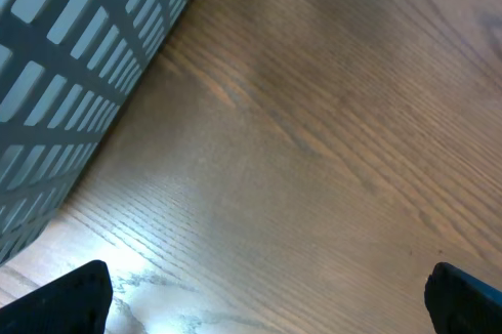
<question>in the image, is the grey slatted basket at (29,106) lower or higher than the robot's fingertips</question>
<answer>higher</answer>
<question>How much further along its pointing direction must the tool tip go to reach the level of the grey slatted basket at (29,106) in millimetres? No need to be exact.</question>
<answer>about 68 mm</answer>
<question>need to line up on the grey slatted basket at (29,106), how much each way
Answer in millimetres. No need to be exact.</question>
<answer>102 mm to the left; 32 mm up</answer>
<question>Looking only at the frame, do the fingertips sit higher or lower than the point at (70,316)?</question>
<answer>higher</answer>
